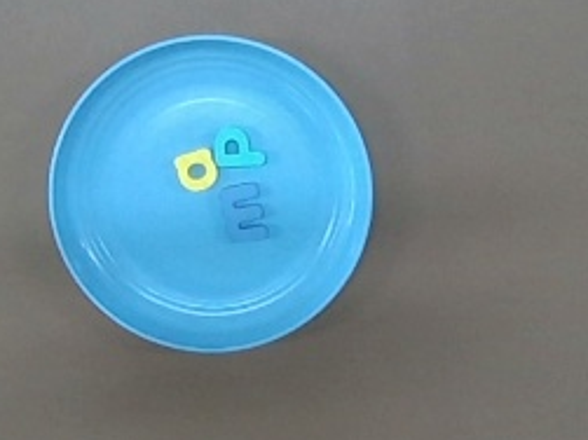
From the image, the width of the blue plate is estimated at 19.5 centimeters.
